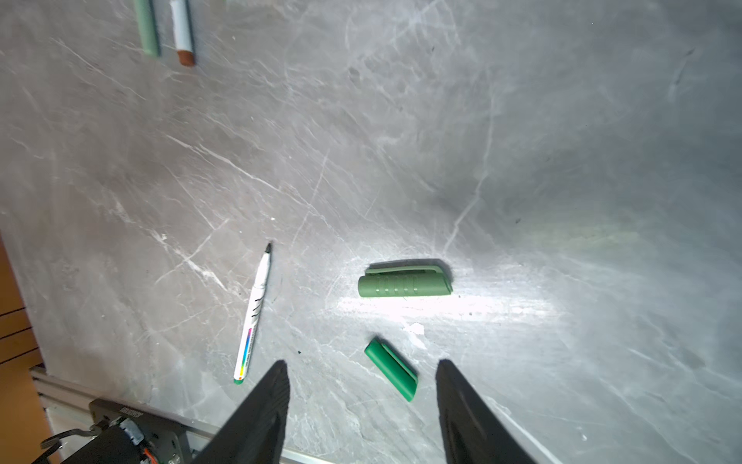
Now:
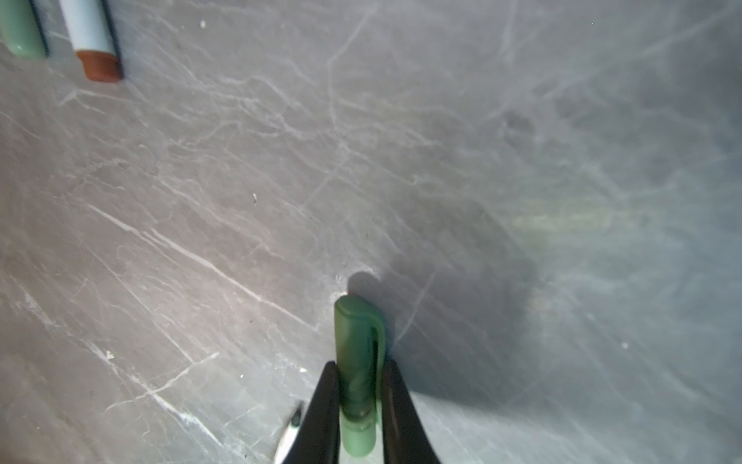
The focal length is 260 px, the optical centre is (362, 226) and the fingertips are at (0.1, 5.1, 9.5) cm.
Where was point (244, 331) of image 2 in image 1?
[243, 200]
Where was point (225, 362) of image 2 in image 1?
[232, 224]
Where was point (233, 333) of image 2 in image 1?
[237, 203]
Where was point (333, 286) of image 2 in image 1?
[287, 162]
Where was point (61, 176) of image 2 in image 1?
[154, 120]
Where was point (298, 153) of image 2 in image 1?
[271, 94]
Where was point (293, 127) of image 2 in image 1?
[269, 81]
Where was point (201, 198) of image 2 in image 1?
[226, 122]
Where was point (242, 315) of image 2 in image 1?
[243, 189]
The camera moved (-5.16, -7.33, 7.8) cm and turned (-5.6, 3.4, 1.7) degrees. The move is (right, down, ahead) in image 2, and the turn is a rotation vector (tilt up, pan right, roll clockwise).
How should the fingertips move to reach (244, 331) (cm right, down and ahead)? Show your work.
In image 1: (243, 200)
Lens distortion: small
With the camera's turn undone = (243, 200) rotated by (5.6, -3.4, -1.7) degrees = (221, 177)
Parallax in y = 177 - 331 = -154 px
Pixels from centre = 177 - 226 = -49 px
Depth = (focal length * move down - pixels from centre * move ahead) / parallax = (260 * (-7.33) - (-49) * 7.8) / (-154) = (-1905.8 - (-382.2)) / (-154) = -1523.6 / (-154) = 9.9 cm
Right of the camera: about -4.5 cm
Down from the camera: about 3.7 cm
Offset = (right, down, depth) - fingertips = (-4.5, 3.7, 9.9) - (0.1, 5.1, 9.5) = (-4.6, -1.4, 0.4) cm
If I closed now, would that point be between the fingertips? maybe
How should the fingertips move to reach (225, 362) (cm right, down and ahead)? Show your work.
In image 1: (232, 224)
Lens distortion: small
With the camera's turn undone = (232, 224) rotated by (5.6, -3.4, -1.7) degrees = (211, 202)
Parallax in y = 202 - 362 = -160 px
Pixels from centre = 202 - 226 = -24 px
Depth = (focal length * move down - pixels from centre * move ahead) / parallax = (260 * (-7.33) - (-24) * 7.8) / (-160) = (-1905.8 - (-187.2)) / (-160) = -1718.6 / (-160) = 10.7 cm
Right of the camera: about -5.6 cm
Down from the camera: about 5.3 cm
Offset = (right, down, depth) - fingertips = (-5.6, 5.3, 10.7) - (0.1, 5.1, 9.5) = (-5.7, 0.2, 1.2) cm
If I closed now, would that point be between the fingertips? no
